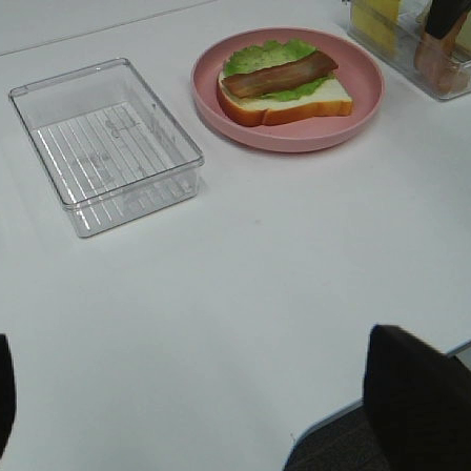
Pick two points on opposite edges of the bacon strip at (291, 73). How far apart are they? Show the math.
Actual span ~ 12.6 cm
Opposite edges: (229, 91), (333, 61)
Span in the image = sqrt((333 - 229)**2 + (91 - 61)**2) = 108 px
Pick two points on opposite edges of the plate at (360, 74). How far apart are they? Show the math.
Actual span ~ 20.6 cm
Opposite edges: (192, 89), (384, 89)
Span in the image = 384 - 192 = 192 px
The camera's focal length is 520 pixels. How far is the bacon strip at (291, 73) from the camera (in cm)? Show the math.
Distance from the camera = focal length * actual span / span in the image = 520 * 12.6 / 108 = 60.7 cm
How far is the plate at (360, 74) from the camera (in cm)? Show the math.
Distance from the camera = focal length * actual span / span in the image = 520 * 20.6 / 192 = 55.8 cm
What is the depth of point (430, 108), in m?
0.582
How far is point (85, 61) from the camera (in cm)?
65.8
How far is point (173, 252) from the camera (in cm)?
45.5
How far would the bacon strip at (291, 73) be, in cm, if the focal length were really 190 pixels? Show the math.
Distance from the camera = focal length * actual span / span in the image = 190 * 12.6 / 108 = 22.2 cm
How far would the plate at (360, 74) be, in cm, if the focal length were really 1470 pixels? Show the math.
Distance from the camera = focal length * actual span / span in the image = 1470 * 20.6 / 192 = 157.7 cm
